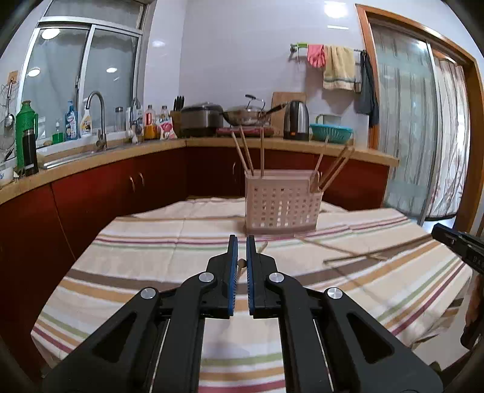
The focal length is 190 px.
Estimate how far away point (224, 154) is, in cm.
96.1
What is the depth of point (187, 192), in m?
1.123
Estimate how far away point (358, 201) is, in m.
0.755
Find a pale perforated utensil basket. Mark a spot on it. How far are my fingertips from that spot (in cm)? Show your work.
Where the fingertips would meet: pixel (242, 244), depth ≈ 13.1 cm
Pale perforated utensil basket: pixel (279, 201), depth ≈ 40.0 cm
Forward = object depth - fingertip depth = 40.0 - 13.1 = 26.9 cm
Right of the fingertips ≈ 8.1 cm
Down from the fingertips ≈ -2.2 cm
Straight-line distance = √(forward² + right² + down²) = √(26.9² + 8.1² + (-2.2)²) = 28.2 cm
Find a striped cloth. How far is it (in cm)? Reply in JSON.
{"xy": [241, 351], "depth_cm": 17.3}
